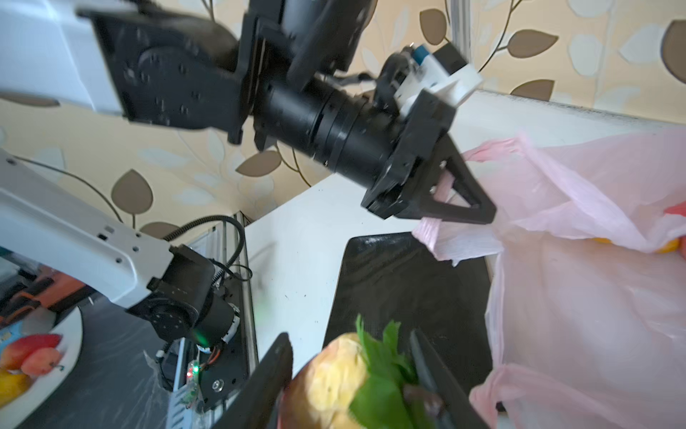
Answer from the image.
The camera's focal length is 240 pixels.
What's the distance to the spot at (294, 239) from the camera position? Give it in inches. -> 19.3in
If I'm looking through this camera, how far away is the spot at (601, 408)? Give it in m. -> 0.204m
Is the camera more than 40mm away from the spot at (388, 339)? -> yes
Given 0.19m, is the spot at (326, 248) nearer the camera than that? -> no
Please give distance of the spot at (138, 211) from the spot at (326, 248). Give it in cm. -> 44.8cm
